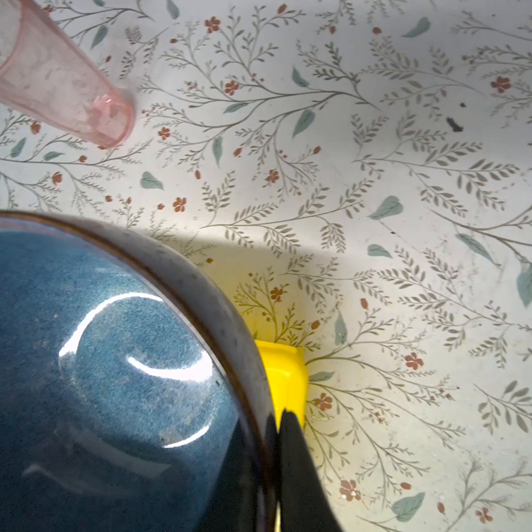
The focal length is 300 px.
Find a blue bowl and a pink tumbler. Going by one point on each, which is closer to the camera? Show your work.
Blue bowl: pixel (64, 403), depth: about 13.6 cm
Pink tumbler: pixel (13, 54), depth: about 22.0 cm
Compare the depths: 13.6 < 22.0
Answer: blue bowl
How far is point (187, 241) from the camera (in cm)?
32.8
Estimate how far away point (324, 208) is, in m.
0.298
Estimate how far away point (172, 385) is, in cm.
13.7
